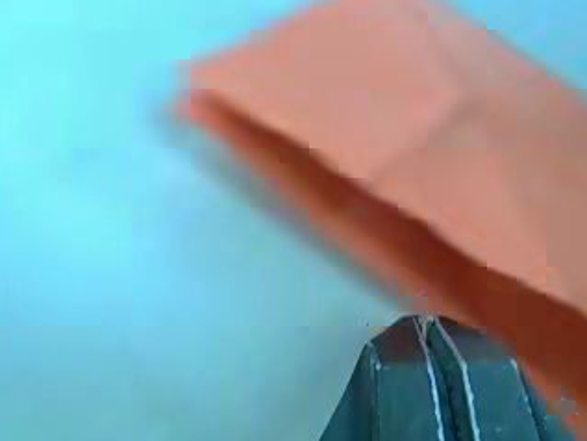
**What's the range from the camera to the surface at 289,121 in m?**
~0.125 metres.

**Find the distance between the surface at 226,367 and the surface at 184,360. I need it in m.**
~0.006 metres.

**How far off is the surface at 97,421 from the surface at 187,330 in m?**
~0.017 metres.

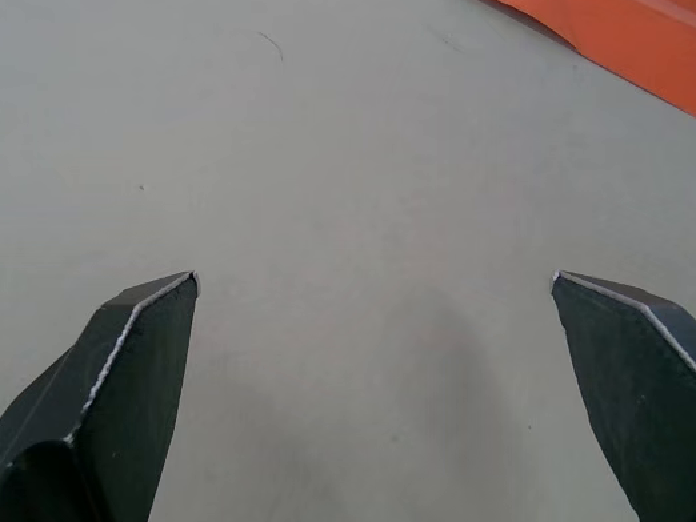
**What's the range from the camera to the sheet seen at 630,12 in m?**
~0.207 metres.

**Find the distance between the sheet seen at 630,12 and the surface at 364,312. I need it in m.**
~0.170 metres.

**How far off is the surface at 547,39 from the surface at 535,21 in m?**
~0.011 metres.

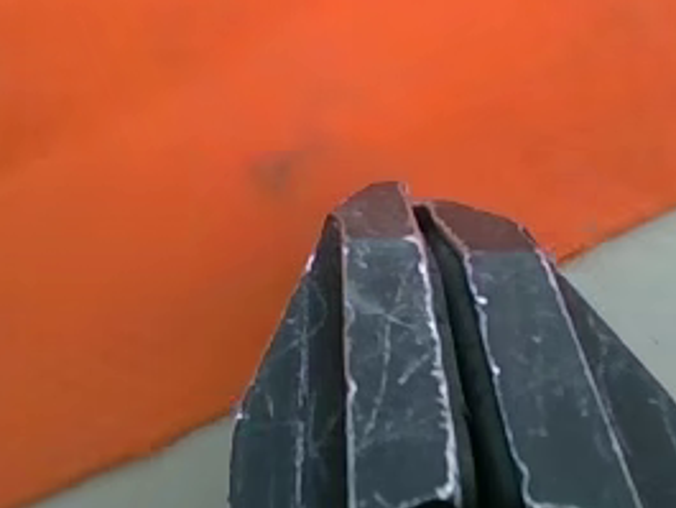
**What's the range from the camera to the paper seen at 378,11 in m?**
~0.117 metres.

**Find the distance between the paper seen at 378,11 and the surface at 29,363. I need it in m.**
~0.055 metres.

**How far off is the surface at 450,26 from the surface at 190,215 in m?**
~0.037 metres.

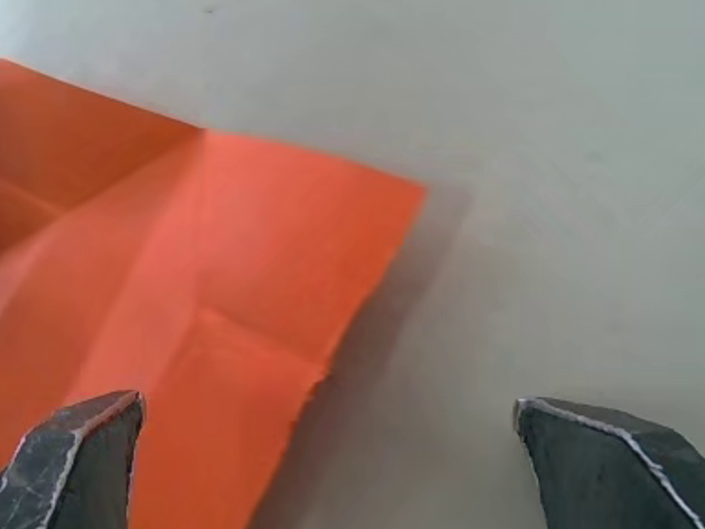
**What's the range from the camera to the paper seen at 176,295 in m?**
~0.144 metres.

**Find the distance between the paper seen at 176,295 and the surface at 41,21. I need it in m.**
~0.136 metres.

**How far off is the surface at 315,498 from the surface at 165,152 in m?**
~0.093 metres.

